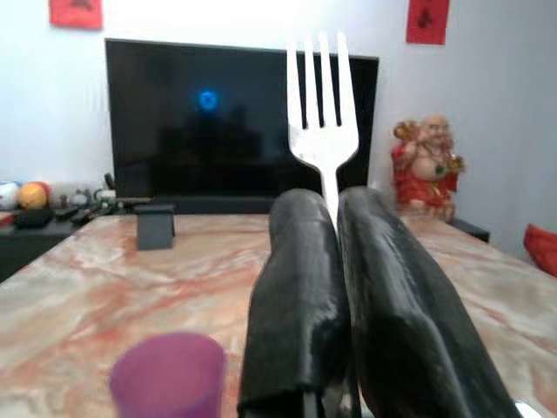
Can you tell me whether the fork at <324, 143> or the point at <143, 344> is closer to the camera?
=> fork at <324, 143>
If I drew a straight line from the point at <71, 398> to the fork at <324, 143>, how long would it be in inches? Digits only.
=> 13.5
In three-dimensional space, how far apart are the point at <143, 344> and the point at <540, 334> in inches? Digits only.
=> 18.2
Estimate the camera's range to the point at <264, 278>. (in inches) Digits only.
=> 2.8
